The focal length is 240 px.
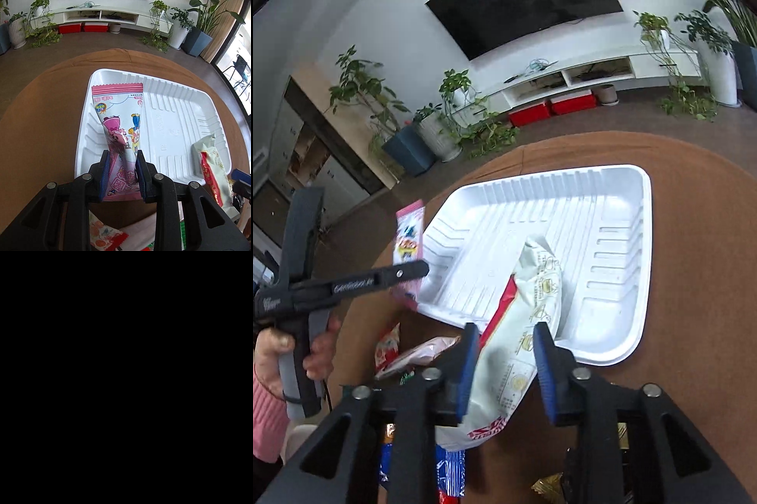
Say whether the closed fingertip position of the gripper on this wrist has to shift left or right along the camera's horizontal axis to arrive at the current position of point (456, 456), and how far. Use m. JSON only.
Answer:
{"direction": "left", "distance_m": 0.038}

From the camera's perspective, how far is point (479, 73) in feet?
5.162

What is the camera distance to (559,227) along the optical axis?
0.249 meters

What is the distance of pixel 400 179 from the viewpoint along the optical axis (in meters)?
2.619

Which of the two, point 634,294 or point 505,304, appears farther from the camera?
point 505,304

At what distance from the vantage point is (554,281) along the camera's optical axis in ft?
0.522

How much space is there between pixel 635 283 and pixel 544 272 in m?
0.065

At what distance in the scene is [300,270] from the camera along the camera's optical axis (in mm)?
137

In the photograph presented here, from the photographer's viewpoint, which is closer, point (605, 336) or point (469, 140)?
point (605, 336)

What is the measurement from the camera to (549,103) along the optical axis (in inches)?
62.95

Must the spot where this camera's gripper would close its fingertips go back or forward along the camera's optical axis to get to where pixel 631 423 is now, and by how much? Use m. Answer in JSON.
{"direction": "back", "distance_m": 0.071}

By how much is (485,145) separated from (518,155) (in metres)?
1.526

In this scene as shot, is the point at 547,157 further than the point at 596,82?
No

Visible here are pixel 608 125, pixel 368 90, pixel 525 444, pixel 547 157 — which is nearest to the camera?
pixel 525 444

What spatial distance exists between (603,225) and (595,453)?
212 millimetres

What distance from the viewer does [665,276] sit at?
15.9cm

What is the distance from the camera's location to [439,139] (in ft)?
6.297

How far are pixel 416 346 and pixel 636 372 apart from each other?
22.2cm

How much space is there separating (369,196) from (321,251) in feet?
4.790

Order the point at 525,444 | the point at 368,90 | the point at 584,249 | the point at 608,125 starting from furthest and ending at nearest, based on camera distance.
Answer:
the point at 368,90 > the point at 608,125 > the point at 584,249 > the point at 525,444

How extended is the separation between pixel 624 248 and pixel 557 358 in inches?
5.69

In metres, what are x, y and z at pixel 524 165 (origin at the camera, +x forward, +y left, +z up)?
(0.367, -0.031, 0.140)

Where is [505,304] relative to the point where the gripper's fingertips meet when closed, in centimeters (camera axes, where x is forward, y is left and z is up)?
(3.6, 0.1, 0.9)

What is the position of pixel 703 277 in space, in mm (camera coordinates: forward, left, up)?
(139, -158, -16)

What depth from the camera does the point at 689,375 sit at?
0.106 meters

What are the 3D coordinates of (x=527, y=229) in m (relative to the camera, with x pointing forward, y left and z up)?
(0.271, -0.025, 0.025)

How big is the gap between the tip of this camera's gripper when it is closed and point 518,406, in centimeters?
7.4
